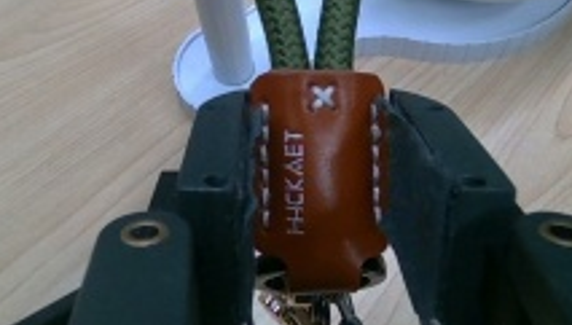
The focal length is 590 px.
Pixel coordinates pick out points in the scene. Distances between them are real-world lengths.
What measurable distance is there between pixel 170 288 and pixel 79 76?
9.90 inches

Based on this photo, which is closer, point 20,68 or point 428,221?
point 428,221

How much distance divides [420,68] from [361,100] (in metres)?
0.200

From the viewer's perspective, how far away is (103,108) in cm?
28.2

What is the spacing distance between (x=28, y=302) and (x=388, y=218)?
0.196m

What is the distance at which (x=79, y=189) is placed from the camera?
0.868ft

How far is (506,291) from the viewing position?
0.258ft

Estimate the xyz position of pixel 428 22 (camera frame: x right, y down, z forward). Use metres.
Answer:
(0.070, -0.069, 0.286)

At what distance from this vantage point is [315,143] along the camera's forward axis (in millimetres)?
97

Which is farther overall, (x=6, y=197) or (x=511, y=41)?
(x=511, y=41)

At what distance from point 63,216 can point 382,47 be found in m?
0.171

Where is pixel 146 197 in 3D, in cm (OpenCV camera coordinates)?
(-6.3, 1.5, 26.2)

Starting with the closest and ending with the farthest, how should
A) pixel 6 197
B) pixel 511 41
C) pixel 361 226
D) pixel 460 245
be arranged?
pixel 460 245, pixel 361 226, pixel 6 197, pixel 511 41

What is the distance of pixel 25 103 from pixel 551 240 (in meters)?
0.270

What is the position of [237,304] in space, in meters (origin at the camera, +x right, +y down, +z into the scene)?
(-0.007, 0.019, 0.080)

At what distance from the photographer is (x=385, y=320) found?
0.239 meters

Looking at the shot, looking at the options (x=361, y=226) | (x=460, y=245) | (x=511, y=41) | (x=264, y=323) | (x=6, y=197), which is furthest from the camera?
(x=511, y=41)

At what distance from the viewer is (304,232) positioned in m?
0.099

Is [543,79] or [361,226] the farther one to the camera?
[543,79]

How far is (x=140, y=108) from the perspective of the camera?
0.282 meters

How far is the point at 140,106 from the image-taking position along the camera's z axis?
0.282 metres

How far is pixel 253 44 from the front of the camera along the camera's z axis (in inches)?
10.99
